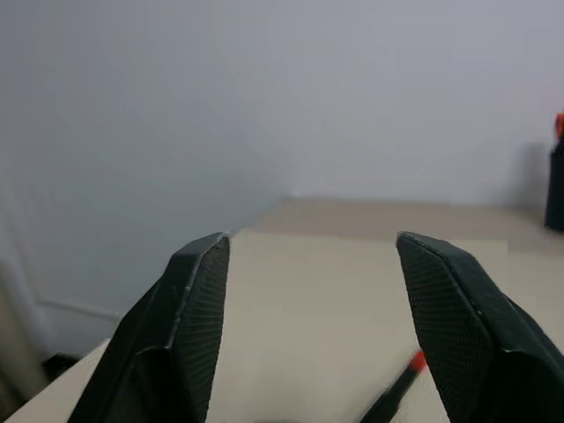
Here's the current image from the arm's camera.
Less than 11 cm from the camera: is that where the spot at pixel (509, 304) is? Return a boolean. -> true
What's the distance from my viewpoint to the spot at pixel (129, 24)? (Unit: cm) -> approx. 80.0 cm
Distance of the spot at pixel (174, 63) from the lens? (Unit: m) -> approx. 0.797 m
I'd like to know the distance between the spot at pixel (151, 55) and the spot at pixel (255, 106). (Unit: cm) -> approx. 28.3 cm
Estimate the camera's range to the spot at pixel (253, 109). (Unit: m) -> approx. 0.782 m
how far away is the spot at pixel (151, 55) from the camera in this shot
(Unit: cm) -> approx. 80.9 cm
